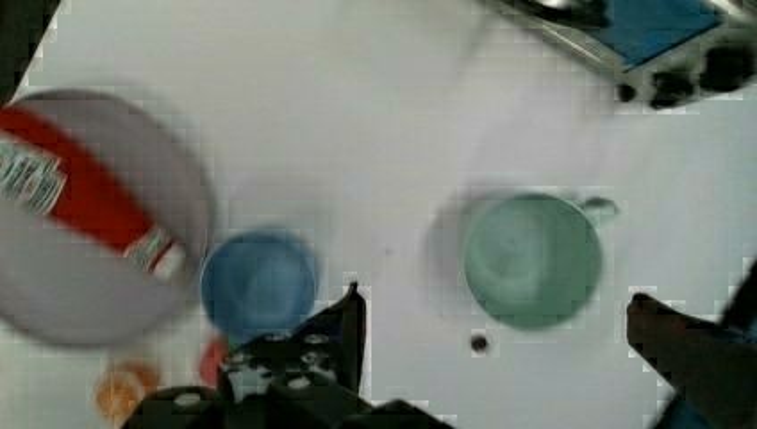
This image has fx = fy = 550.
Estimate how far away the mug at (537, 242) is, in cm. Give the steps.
True size ≈ 11.9 cm
Opposite edges: (530, 330), (542, 194)
Apparent size = √((542 - 530)² + (330 - 194)²) = 137 px
Depth = focal length · true size / apparent size = 550 · 11.9 / 137 = 47.8 cm
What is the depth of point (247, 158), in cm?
50.3
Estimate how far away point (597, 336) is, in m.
0.504
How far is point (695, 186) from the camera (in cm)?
51.5
